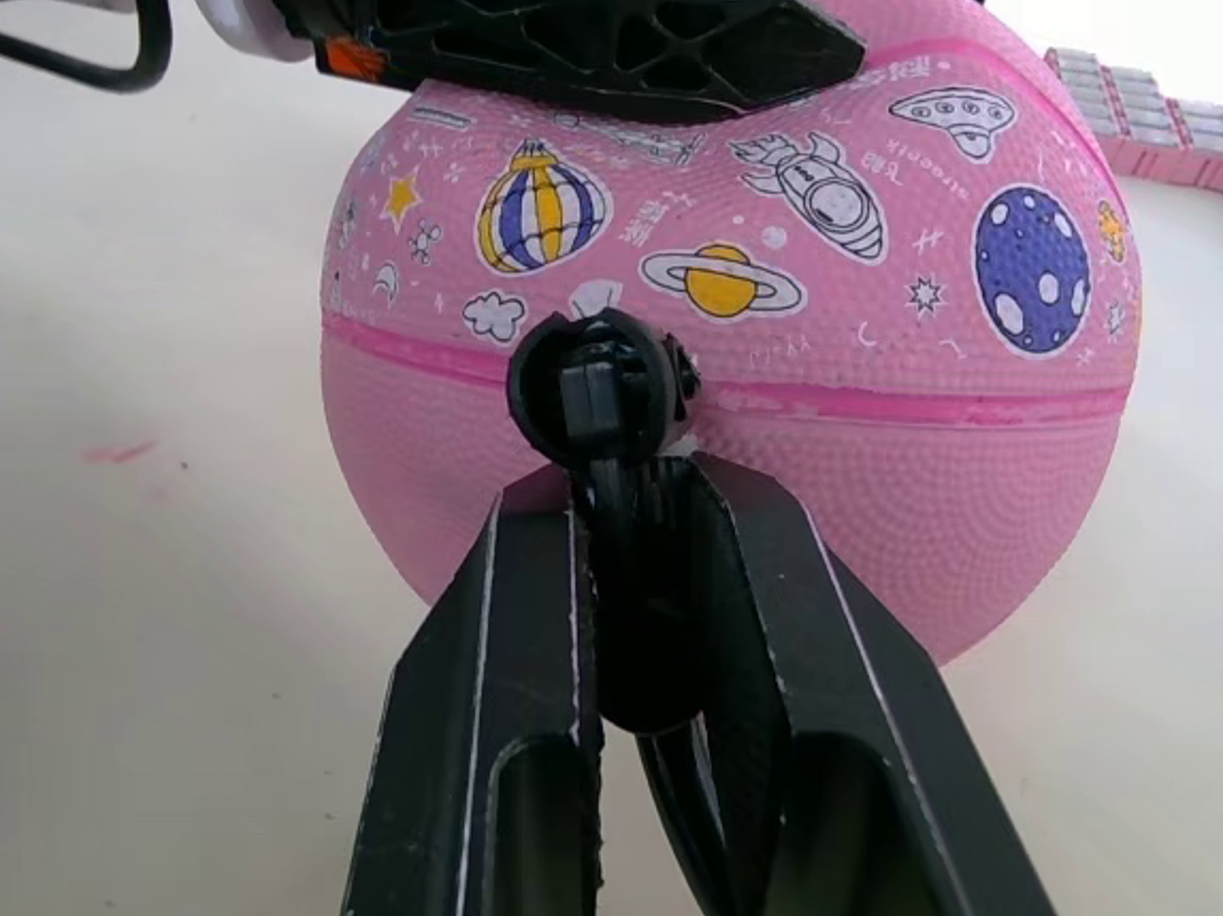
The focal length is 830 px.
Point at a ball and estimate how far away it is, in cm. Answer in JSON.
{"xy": [889, 260], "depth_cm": 11.0}
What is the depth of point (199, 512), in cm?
26.8
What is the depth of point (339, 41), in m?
0.15
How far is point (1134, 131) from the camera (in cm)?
47.3
